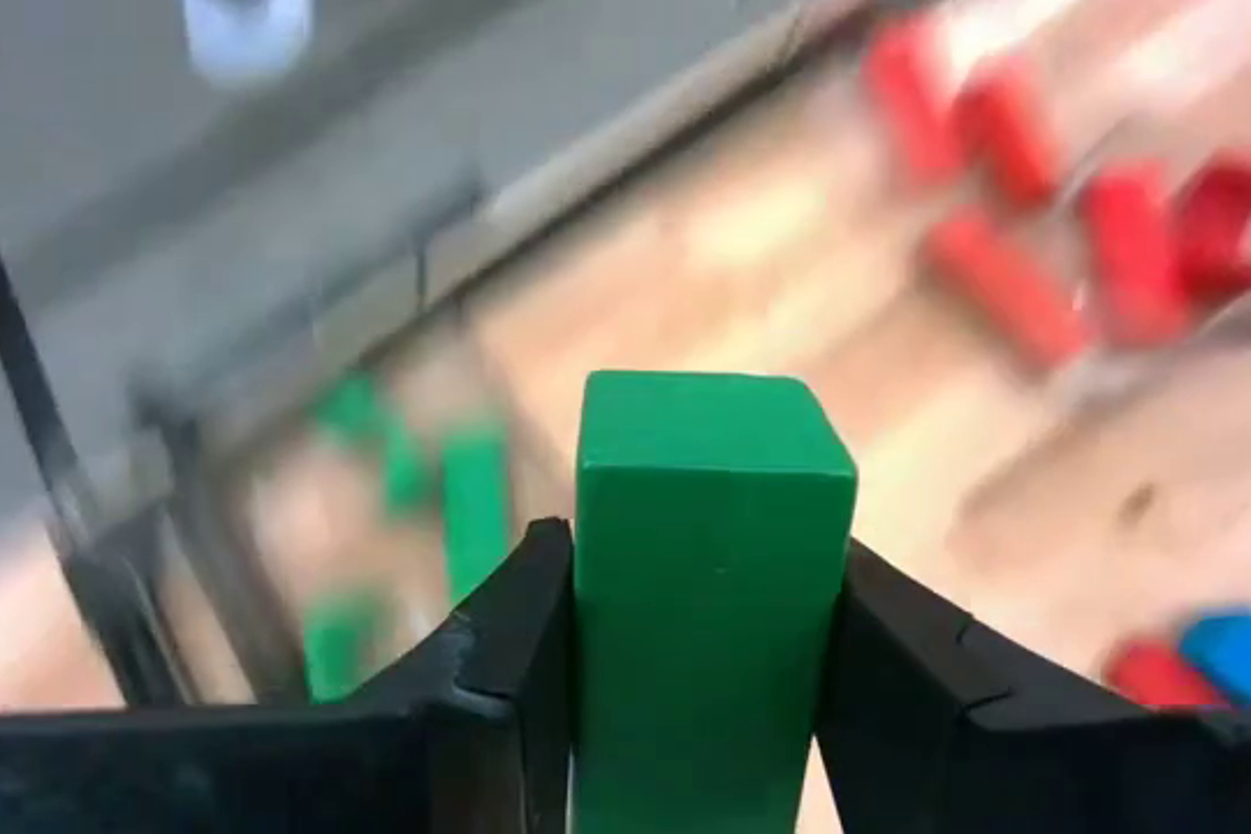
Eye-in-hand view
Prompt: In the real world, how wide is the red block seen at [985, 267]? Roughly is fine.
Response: roughly 3 cm

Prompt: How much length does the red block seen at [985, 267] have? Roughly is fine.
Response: roughly 9 cm

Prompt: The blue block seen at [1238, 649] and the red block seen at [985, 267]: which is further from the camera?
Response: the red block

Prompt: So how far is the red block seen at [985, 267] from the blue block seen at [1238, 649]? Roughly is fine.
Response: roughly 19 cm

